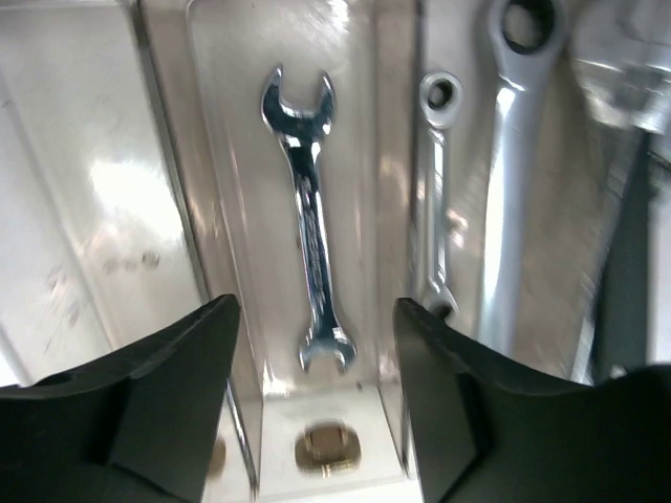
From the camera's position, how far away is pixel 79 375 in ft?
0.248

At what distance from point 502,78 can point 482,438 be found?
15.1 cm

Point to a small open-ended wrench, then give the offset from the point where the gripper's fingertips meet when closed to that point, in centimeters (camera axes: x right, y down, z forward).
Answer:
(307,215), offset (-0.6, -3.8, 5.3)

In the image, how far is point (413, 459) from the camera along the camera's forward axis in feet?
0.735

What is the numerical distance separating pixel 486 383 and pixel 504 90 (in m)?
0.141

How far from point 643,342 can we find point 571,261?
5.3 cm

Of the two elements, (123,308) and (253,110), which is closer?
(253,110)

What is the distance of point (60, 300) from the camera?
0.207 metres

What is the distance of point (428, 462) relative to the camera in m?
0.104

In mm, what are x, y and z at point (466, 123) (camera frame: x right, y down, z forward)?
(62, -62, 187)

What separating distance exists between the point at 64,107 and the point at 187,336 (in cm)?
13.0

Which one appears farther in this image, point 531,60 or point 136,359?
point 531,60

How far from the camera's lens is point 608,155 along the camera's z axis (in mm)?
173

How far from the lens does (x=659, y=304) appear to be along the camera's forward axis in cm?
20.8

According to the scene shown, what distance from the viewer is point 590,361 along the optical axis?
0.200m

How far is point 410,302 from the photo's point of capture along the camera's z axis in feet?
0.446

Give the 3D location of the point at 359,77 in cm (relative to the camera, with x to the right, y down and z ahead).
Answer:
(1.2, -7.8, 17.5)

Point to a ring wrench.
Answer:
(434, 190)

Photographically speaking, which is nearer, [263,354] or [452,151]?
[452,151]
